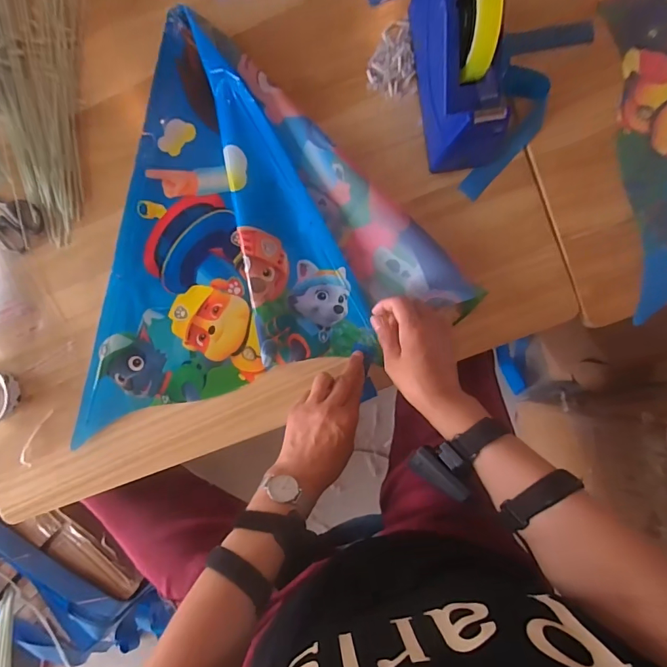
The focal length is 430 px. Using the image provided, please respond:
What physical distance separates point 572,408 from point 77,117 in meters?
0.95

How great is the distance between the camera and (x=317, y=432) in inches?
18.07

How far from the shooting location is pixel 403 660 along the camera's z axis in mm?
263

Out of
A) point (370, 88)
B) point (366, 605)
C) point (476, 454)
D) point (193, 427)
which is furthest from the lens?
point (370, 88)

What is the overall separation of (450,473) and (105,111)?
60.7 centimetres

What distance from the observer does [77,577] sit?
689 millimetres

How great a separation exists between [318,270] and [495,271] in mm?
221

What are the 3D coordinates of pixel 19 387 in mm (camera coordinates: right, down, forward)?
(-411, 72, 524)

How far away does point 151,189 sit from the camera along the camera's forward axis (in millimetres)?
557

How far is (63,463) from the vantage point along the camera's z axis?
1.684ft

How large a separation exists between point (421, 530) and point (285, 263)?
0.37 metres

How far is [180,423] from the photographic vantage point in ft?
1.72

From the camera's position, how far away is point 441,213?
0.59 metres

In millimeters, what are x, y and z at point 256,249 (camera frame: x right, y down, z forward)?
(-98, -98, 541)

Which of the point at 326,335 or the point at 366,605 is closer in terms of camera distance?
the point at 366,605

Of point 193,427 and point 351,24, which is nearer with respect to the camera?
point 193,427

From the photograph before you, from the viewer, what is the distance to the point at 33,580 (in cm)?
68.1

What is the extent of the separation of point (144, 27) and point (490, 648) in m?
0.75

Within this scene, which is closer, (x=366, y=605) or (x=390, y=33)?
(x=366, y=605)

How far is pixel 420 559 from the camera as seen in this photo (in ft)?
1.37

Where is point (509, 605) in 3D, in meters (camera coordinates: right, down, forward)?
(0.124, 0.194, 0.292)

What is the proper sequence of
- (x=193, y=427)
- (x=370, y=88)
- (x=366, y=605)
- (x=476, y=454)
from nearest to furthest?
(x=366, y=605)
(x=476, y=454)
(x=193, y=427)
(x=370, y=88)

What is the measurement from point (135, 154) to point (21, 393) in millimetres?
341
